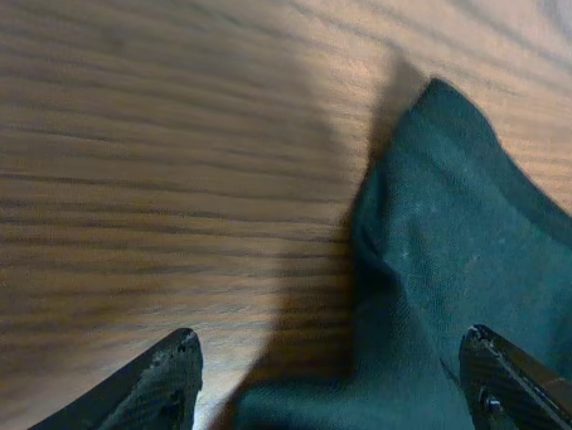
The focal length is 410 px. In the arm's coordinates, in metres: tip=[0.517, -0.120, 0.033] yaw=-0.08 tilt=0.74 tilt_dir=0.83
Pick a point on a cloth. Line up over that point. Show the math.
Cloth: pixel (475, 254)
Spot straight below the gripper: (268, 322)
Gap right in the picture: about 0.090 m
Gap up in the picture: about 0.021 m
Picture right, in the arm's axes = (cos(yaw), sin(yaw)) = (cos(-0.08), sin(-0.08)) = (0.997, -0.080)
Picture up, in the arm's axes = (-sin(yaw), cos(yaw)) = (0.080, 0.997)
Move = gap right * picture right + gap up * picture up = 0.090 * (0.997, -0.080) + 0.021 * (0.080, 0.997) = (0.091, 0.014) m
Target = tip + move = (0.517, -0.120) + (0.091, 0.014) = (0.608, -0.106) m
Distance to move = sqrt(0.091^2 + 0.014^2) = 0.092 m
Already lined up (within 0.02 m)? 0.092 >= 0.02, so no
